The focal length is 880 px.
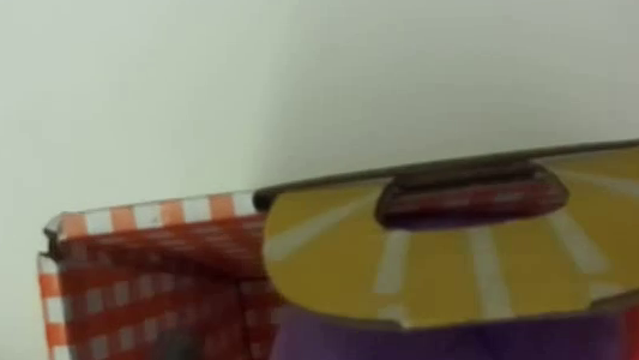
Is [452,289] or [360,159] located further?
[360,159]

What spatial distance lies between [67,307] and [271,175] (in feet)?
0.366

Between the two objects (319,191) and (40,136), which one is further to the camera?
(40,136)

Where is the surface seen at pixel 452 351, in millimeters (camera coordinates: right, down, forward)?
(25, 32, 164)

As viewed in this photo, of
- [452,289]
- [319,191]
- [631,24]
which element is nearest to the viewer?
[452,289]

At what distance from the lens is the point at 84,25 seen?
28.6cm

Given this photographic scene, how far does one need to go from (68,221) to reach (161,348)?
5.1 cm

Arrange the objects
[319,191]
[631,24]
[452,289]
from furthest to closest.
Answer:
1. [631,24]
2. [319,191]
3. [452,289]

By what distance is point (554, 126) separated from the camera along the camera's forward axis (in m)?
0.278

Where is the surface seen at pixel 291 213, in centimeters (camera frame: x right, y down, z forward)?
(-0.5, 0.7, 17.2)

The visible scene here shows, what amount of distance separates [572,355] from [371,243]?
0.045 m

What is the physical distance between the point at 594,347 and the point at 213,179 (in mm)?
147

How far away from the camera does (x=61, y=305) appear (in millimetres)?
181

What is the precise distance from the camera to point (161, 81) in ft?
0.935

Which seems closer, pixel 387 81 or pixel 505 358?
pixel 505 358

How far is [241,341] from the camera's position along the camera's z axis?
0.879 ft

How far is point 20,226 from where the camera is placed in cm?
28.9

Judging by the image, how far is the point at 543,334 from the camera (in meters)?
0.166

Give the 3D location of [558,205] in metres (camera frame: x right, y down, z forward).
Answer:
(0.046, 0.005, 0.173)

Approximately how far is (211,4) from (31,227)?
0.094 m

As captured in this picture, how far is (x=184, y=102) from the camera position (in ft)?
0.934

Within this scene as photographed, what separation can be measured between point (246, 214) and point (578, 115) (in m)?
0.140

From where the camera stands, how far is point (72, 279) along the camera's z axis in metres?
0.185
